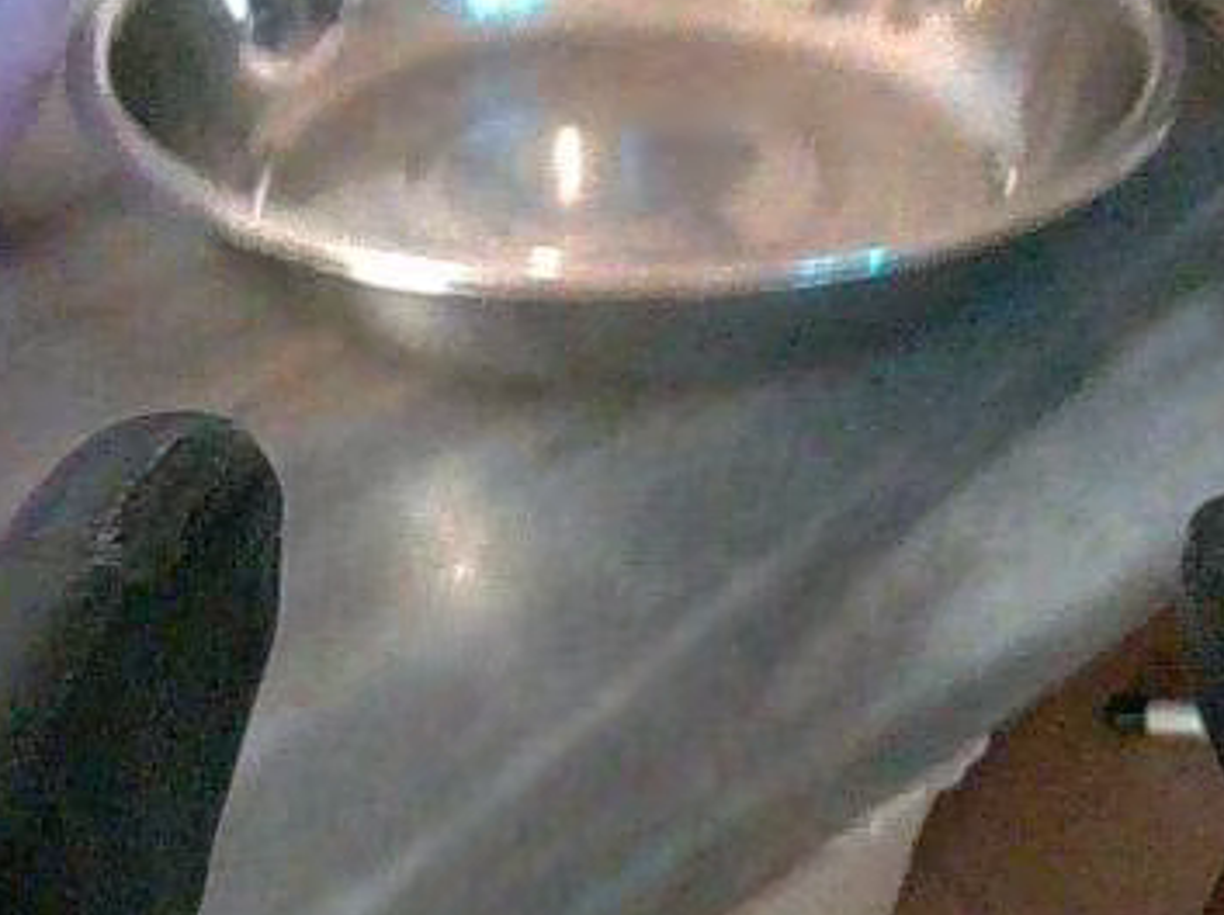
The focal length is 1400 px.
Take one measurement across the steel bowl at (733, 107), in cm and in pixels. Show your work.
Actual size ≈ 14.0 cm
Opposite edges: (91, 107), (1173, 107)
Size in the image = 1173 - 91 = 1082 px
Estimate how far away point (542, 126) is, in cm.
23.0
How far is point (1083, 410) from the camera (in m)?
0.18
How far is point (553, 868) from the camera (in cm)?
12.7
